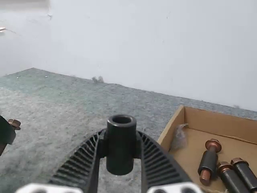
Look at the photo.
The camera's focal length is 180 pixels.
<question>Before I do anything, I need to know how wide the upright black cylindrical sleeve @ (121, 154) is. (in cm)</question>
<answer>2.0cm</answer>
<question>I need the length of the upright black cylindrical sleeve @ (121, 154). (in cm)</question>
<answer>4.0cm</answer>
